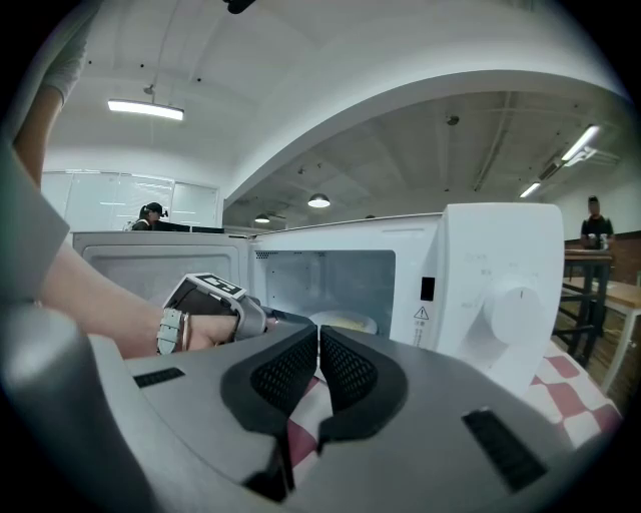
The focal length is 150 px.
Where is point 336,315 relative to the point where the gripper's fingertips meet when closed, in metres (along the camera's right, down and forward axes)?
(0.044, 0.097, 0.257)

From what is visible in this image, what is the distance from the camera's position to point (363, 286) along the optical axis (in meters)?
0.441

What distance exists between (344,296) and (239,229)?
5.683 meters

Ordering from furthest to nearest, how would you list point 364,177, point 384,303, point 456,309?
point 364,177 > point 384,303 > point 456,309

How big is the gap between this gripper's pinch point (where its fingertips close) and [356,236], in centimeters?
10.7

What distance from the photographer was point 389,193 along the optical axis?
509.5cm

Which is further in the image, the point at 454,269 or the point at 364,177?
the point at 364,177

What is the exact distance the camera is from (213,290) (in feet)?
0.472

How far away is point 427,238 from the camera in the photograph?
123 mm

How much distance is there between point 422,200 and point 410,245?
19.197ft

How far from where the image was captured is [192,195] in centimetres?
233.8

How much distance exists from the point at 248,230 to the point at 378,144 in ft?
16.493

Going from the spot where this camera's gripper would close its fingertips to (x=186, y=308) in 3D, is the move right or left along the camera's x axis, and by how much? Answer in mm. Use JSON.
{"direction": "left", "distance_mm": 138}

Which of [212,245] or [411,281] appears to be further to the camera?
[212,245]

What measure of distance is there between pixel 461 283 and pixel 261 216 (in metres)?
5.707

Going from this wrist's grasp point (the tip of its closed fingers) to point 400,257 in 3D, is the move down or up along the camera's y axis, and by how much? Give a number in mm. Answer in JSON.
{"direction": "up", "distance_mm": 51}

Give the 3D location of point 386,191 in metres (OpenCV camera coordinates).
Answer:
(2.312, -2.266, 4.919)

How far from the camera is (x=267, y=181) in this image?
3926 mm

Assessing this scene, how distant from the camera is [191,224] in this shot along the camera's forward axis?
7.823 feet

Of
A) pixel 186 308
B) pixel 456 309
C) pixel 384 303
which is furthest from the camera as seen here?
pixel 384 303

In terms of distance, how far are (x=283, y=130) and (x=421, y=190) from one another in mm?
5004

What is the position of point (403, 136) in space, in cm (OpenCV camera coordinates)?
(166.8, -241.9, 238.8)

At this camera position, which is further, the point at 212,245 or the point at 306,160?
the point at 306,160

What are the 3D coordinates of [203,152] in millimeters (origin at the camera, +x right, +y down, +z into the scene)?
(-2463, -2153, 2326)

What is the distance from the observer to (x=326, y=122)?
3.589 feet

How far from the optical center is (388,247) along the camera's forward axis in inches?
5.76

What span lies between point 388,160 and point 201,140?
4329mm
